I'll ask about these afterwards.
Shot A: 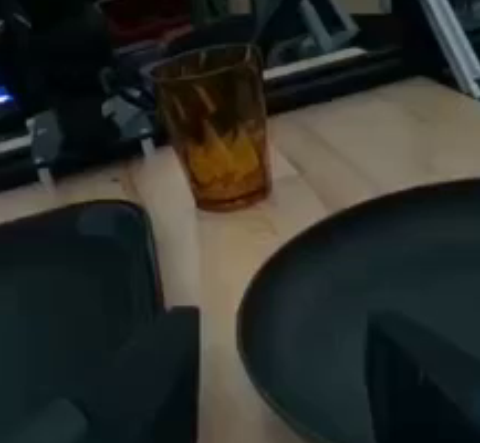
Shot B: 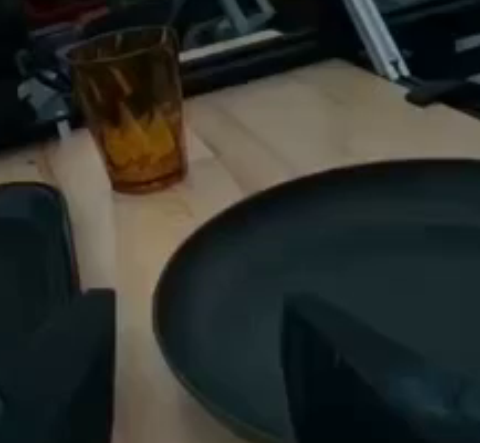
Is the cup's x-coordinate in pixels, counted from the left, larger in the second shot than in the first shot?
No.

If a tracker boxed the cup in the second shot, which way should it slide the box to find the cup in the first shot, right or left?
Right.

